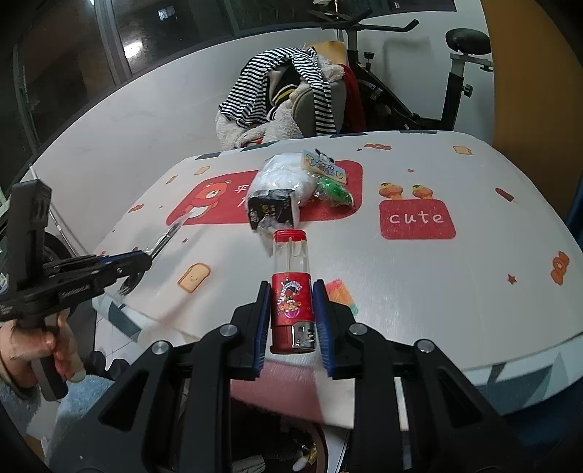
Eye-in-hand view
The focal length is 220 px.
If I'm looking through this camera, how far away is the red label seen at x=291, y=287? Report lengths in cm. No need to be exact.
Answer:
About 12 cm
Looking at this photo, is the spot at pixel x=315, y=372 or the spot at pixel x=182, y=223 farther from where the picture was taken?
Answer:
The spot at pixel x=182, y=223
Where in the image do you see the white plastic bag, and how far from the camera (in cm)?
Answer:
x=282, y=179, 29 cm
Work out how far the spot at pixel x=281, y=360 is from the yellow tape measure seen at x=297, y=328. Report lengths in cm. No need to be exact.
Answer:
This image doesn't seem to have a yellow tape measure in it.
In the actual world, the spot at pixel x=465, y=162 is how far from the exercise bike seen at x=452, y=94? Report lengths in cm. No need to be exact.
Answer:
About 58 cm
